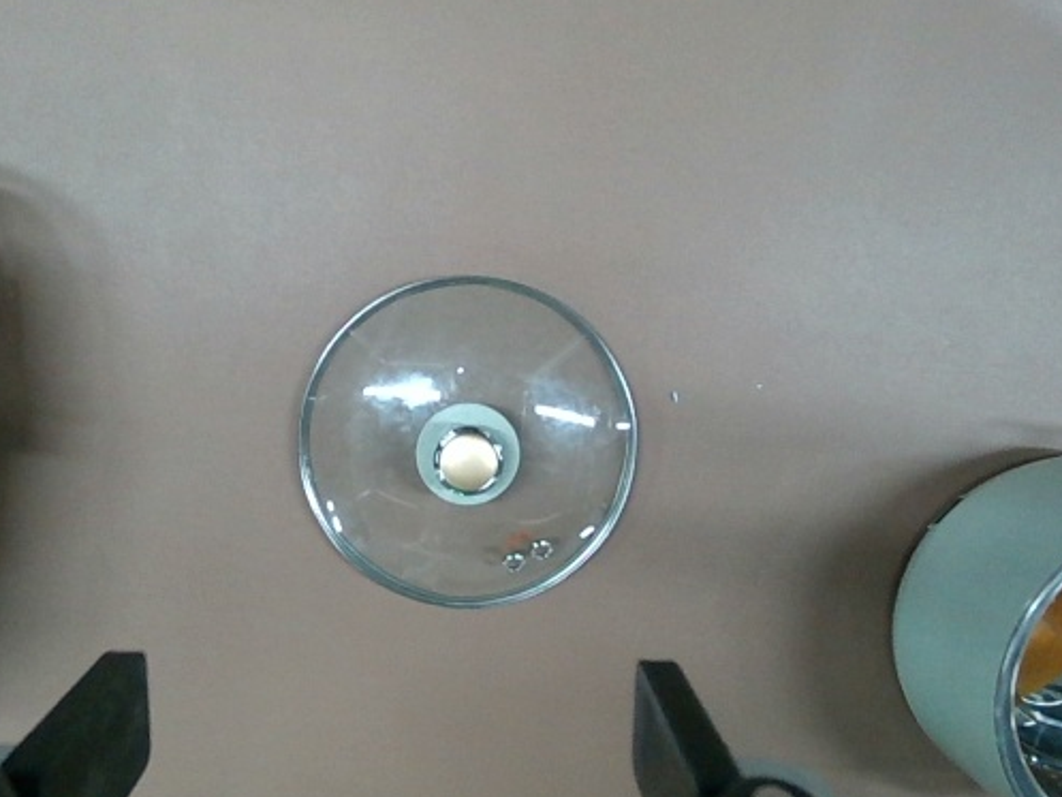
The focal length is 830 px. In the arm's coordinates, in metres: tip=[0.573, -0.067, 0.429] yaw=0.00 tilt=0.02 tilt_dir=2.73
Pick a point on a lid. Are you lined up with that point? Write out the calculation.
Lid: pixel (469, 424)
Spot straight below the gripper: (440, 439)
Error right in the image ≈ 0.019 m
Error up in the image ≈ 0.010 m
Image right, in the arm's axes = (cos(yaw), sin(yaw)) = (cos(0.00), sin(0.00)) = (1.000, 0.000)
Image up, in the arm's axes = (-sin(yaw), cos(yaw)) = (0.000, 1.000)
Move = error right × image right + error up × image up = 0.019 × (1.000, 0.000) + 0.010 × (0.000, 1.000) = (0.019, 0.010) m
Target = tip + move = (0.573, -0.067) + (0.019, 0.010) = (0.592, -0.057) m
Length of the move = √(0.019² + 0.010²) = 0.021 m
Lined up (within 0.02 m)? 0.021 ≥ 0.02, so no
